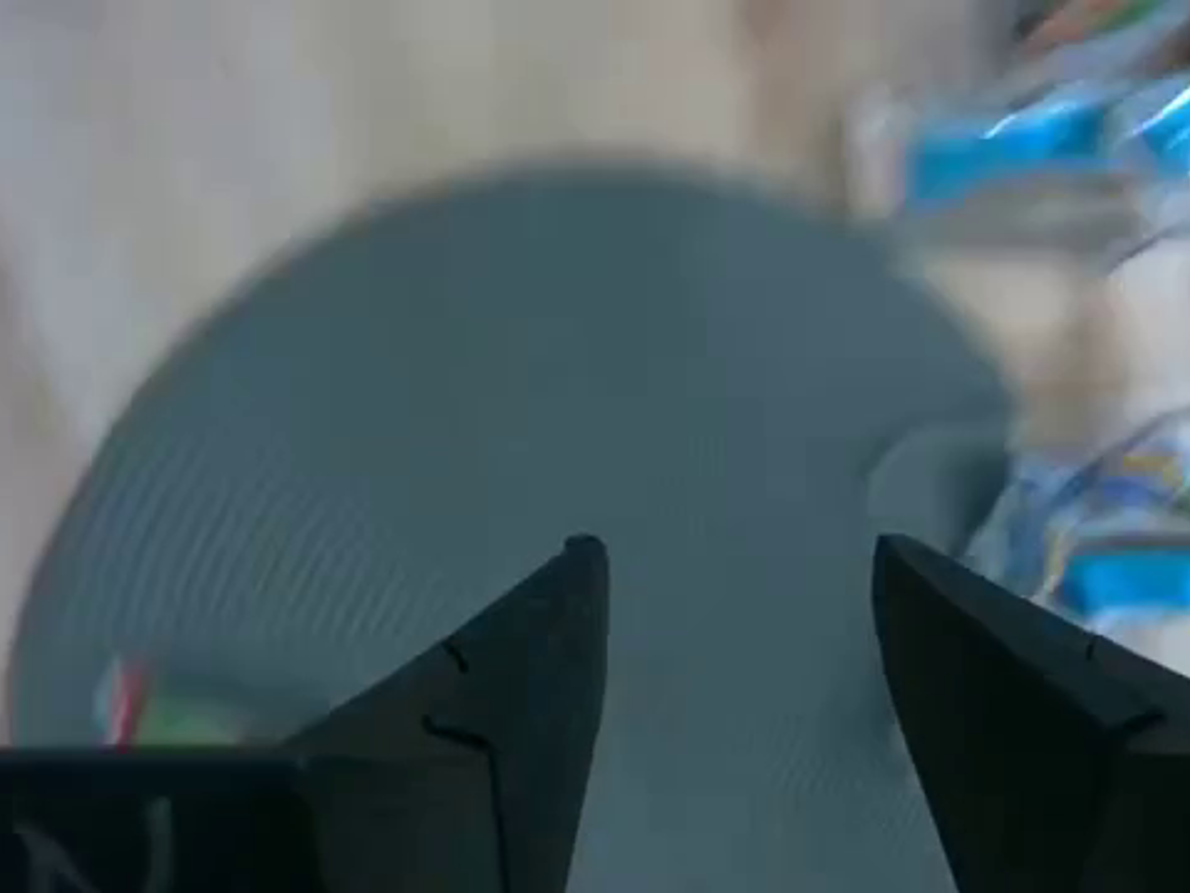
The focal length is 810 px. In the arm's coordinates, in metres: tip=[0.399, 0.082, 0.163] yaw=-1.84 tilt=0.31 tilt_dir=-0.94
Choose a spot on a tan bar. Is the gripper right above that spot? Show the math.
Tan bar: pixel (162, 710)
Where the gripper would land: (616, 439)
Gap right in the picture ≈ -0.144 m
Gap up in the picture ≈ -0.082 m
Picture right, in the arm's axes = (cos(yaw), sin(yaw)) = (cos(-1.84), sin(-1.84)) = (-0.266, -0.964)
Picture up, in the arm's axes = (-sin(yaw), cos(yaw)) = (0.964, -0.266)
Move = gap right * picture right + gap up * picture up = -0.144 * (-0.266, -0.964) + (-0.082) * (0.964, -0.266) = (-0.041, 0.161) m
Goal = tip + move = (0.399, 0.082) + (-0.041, 0.161) = (0.358, 0.243) m
Distance to move = sqrt((-0.041)^2 + 0.161^2) = 0.166 m
Lined up (within 0.02 m)? 0.166 >= 0.02, so no
